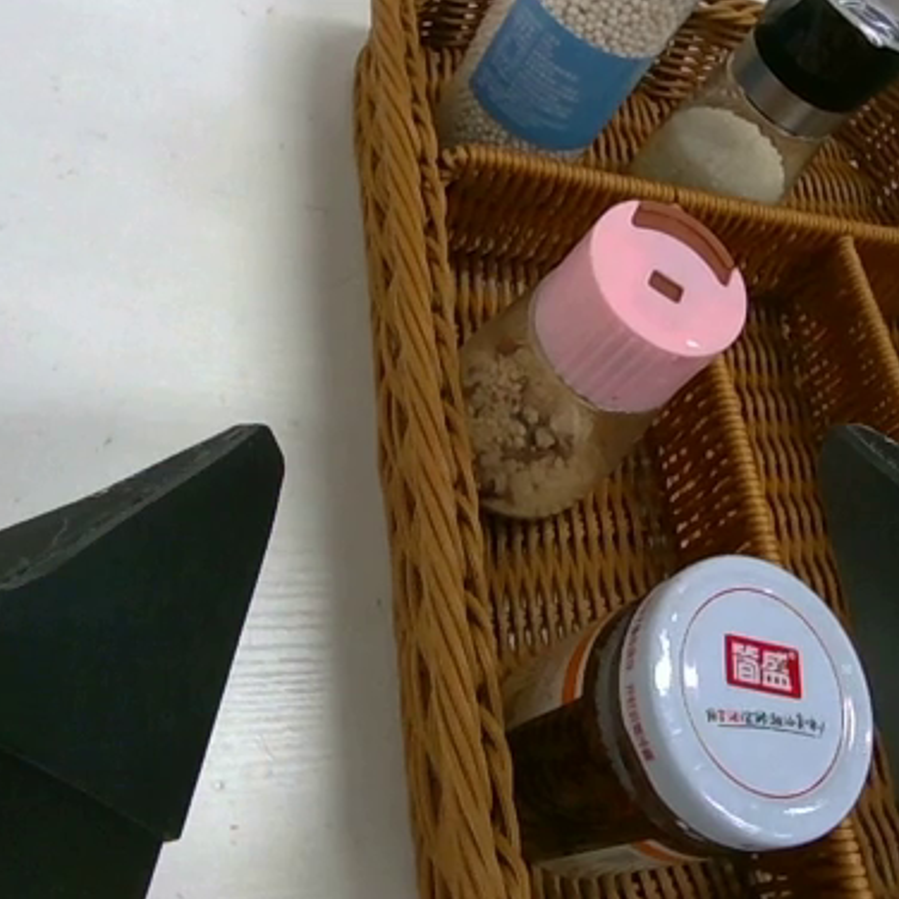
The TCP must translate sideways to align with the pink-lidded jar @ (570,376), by 3 mm right.
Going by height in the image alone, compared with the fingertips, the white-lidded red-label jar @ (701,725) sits lower.
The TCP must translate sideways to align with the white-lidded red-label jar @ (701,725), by 31 mm right.
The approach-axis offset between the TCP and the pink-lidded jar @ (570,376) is 66 mm.
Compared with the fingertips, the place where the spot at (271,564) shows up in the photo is lower.
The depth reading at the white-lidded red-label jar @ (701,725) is 193 mm.
